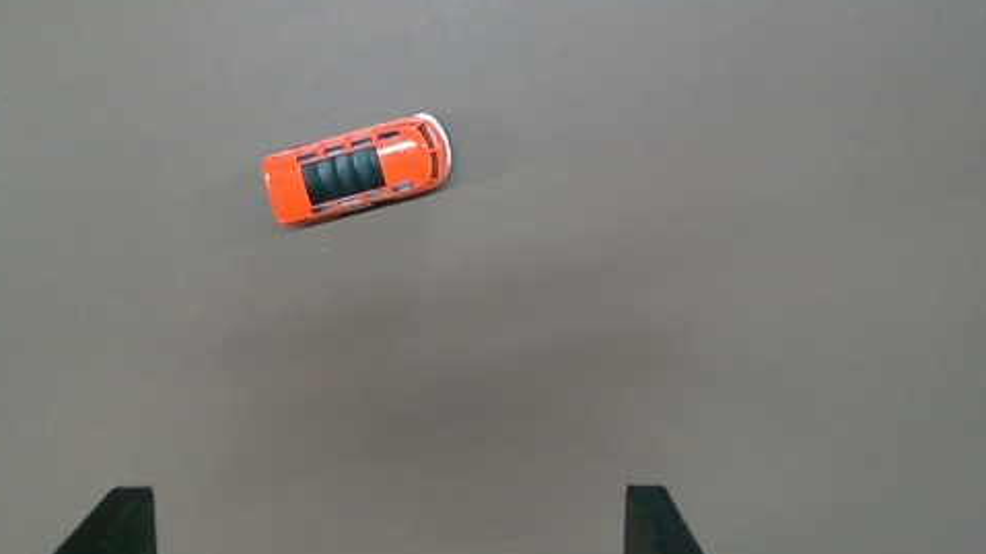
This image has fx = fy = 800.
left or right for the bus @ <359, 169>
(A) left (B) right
A

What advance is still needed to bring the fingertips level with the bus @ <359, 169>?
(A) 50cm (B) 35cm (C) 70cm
B

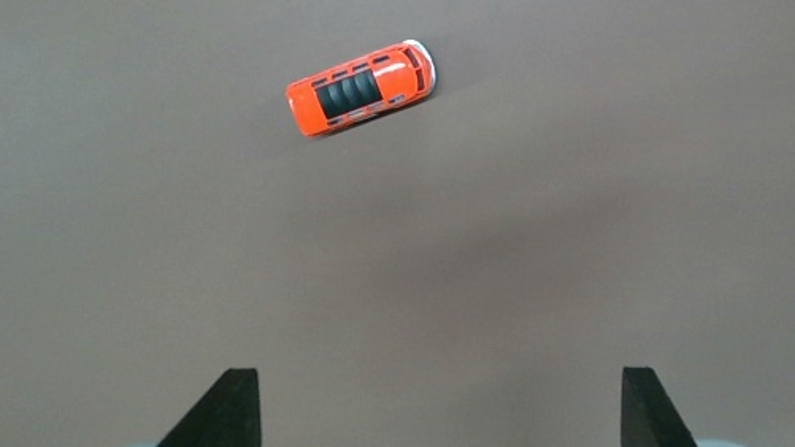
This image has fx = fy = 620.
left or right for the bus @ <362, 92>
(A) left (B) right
A

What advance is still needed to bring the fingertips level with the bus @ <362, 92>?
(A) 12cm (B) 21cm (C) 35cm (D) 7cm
C

